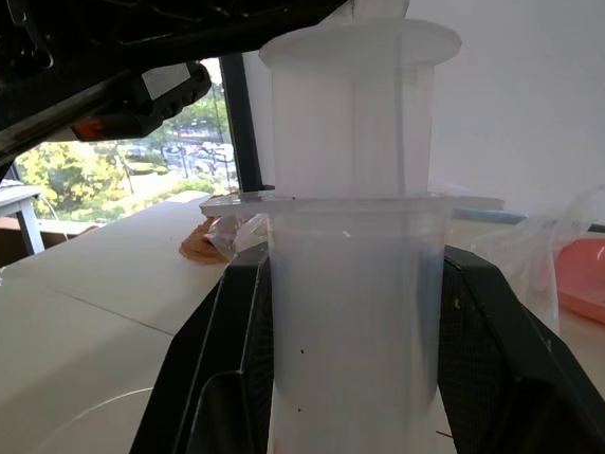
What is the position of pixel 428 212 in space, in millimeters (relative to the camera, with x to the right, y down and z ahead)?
(22, -3, 75)

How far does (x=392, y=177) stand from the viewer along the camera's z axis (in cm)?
7.6

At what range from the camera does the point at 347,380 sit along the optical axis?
8.1 cm

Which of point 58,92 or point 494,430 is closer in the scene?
point 494,430

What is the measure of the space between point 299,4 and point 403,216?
48 millimetres

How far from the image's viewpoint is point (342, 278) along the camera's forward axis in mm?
77

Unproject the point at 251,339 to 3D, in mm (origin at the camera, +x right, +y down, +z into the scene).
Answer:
(-8, 18, 66)

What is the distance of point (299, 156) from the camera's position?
0.264ft

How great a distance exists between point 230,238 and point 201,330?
43.6 centimetres

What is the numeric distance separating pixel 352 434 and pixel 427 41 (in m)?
0.07

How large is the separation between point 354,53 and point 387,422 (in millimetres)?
69

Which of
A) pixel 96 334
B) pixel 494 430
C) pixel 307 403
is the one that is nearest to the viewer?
pixel 494 430

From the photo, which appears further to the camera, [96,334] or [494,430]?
[96,334]

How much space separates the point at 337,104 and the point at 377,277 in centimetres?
3.2

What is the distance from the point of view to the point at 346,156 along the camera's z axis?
0.250ft

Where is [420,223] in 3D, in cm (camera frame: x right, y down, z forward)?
(2.1, -0.1, 7.5)

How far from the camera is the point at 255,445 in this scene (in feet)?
0.21

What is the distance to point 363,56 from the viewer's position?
7.2 centimetres

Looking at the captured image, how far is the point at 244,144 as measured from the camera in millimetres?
903

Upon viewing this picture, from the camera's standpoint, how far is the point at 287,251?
0.266 ft

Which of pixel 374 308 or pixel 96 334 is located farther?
pixel 96 334

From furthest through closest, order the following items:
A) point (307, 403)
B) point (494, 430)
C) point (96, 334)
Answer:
point (96, 334)
point (307, 403)
point (494, 430)
